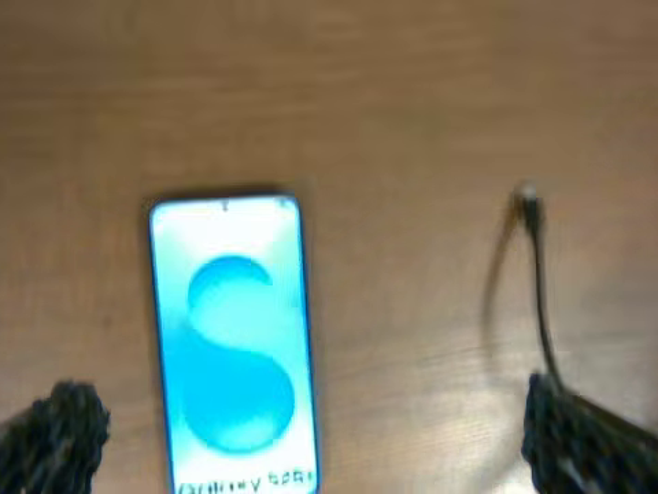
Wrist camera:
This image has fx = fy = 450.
what depth is pixel (383, 196) at
No need to be exact. Tell me briefly.
Answer: 24 centimetres or so.
How much distance separates the camera from the phone seen at (235, 342)? No need to be exact. Tell me briefly.
Answer: Roughly 22 centimetres from the viewpoint.
Which of pixel (174, 445) or pixel (613, 81) is the shorter distance from the camera? Tell me briefly.
Answer: Going with pixel (174, 445).
what depth is pixel (470, 62) at
No need to be exact. Tell me briefly.
Answer: Estimated at 25 centimetres.
How long would a straight line from the phone seen at (235, 342) to pixel (395, 405) be? No need to be exact. Tell me briefly.
Answer: About 10 centimetres apart.
How far from the camera would you say pixel (343, 424) is? No need to be exact. Tell me briefly.
Answer: Somewhere near 24 centimetres.
